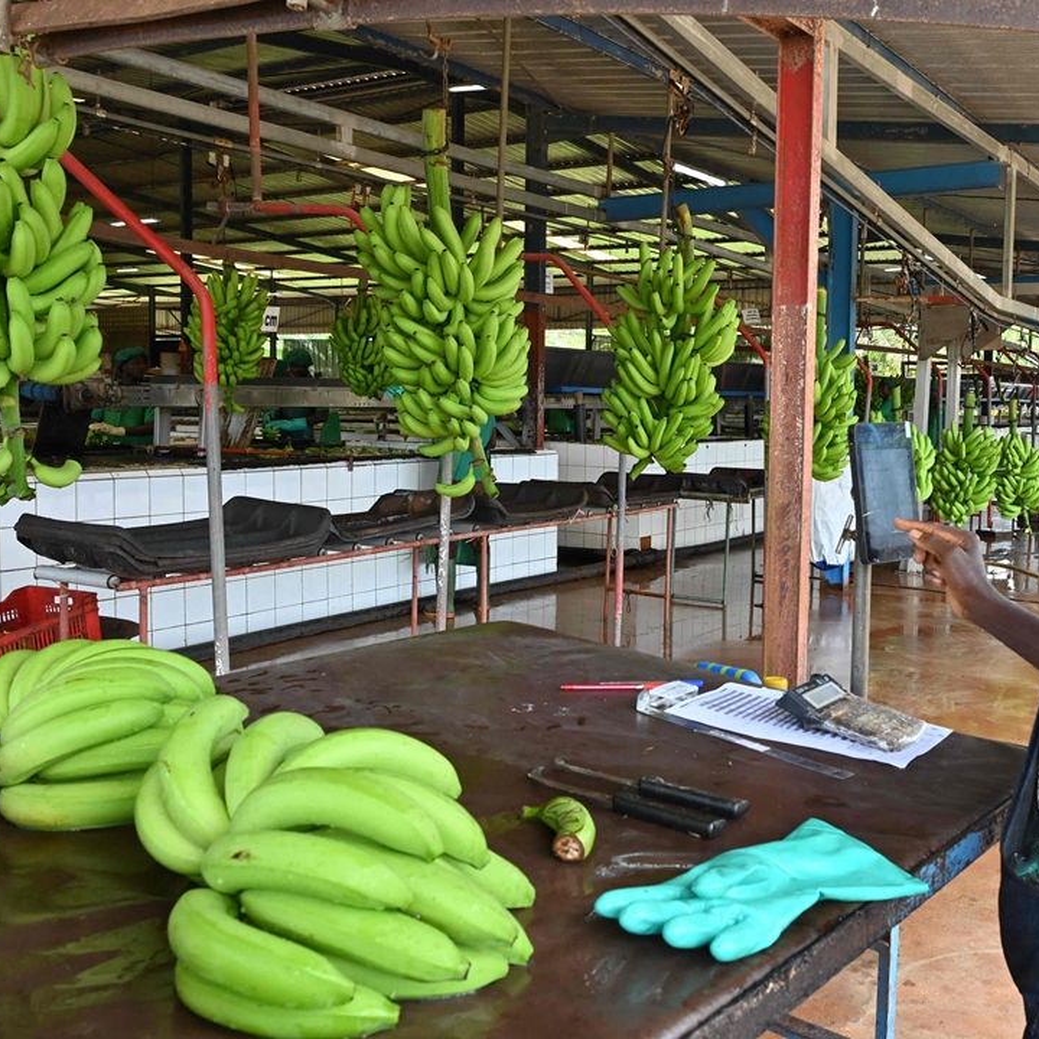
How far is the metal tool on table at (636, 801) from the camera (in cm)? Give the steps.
Edges: (529, 771), (720, 832)
Actual span ≈ 31.0 cm
Span in the image = √((720 − 529)² + (832 − 771)²) = 201 px
Focal length ≈ 1090 px
Depth = focal length × actual span / span in the image = 1090 × 31.0 / 201 = 168.1 cm
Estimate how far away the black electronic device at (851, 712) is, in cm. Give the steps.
Edges: (790, 689), (908, 746)
Actual span ≈ 25.9 cm
Span in the image = √((908 − 790)² + (746 − 689)²) = 131 px
Depth = focal length × actual span / span in the image = 1090 × 25.9 / 131 = 215.5 cm
